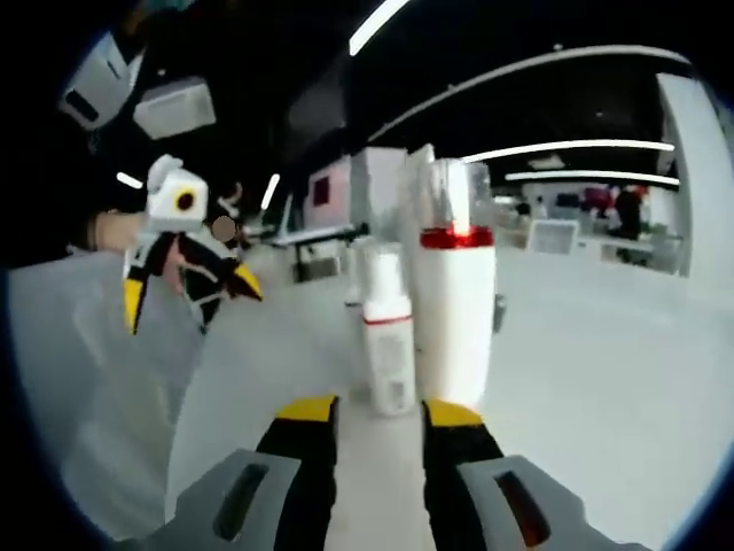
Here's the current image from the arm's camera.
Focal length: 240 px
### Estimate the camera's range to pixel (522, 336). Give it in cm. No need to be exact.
Somewhere near 25 centimeters.

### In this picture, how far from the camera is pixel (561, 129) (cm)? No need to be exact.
Depth: 269 centimeters.

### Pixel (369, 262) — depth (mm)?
136 millimeters from the camera.

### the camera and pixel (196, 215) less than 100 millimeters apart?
no

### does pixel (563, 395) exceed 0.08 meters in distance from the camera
yes

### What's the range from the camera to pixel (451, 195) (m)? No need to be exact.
Pixel (451, 195) sits about 0.12 meters away.

